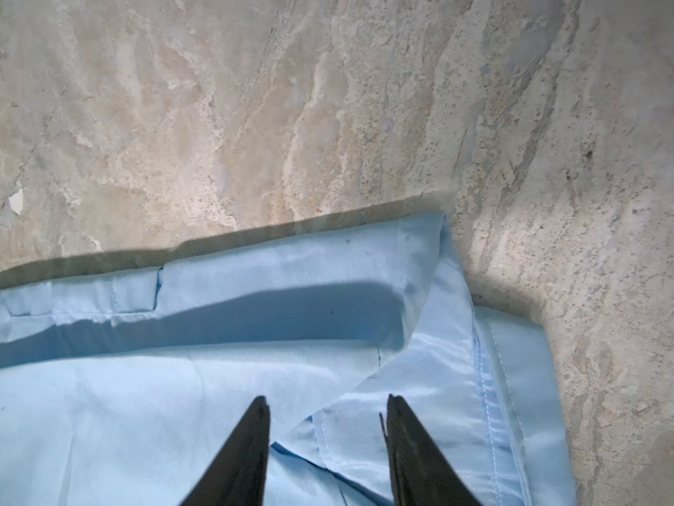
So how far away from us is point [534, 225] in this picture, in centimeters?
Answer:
It's 14.9 cm away.
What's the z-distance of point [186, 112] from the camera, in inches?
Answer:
About 6.8 in from the camera.
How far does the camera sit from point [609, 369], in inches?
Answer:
Maybe 6.1 in.
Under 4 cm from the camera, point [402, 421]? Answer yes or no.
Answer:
no
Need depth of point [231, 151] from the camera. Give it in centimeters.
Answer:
Close to 17.2 cm.
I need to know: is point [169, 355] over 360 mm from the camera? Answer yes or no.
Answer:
no
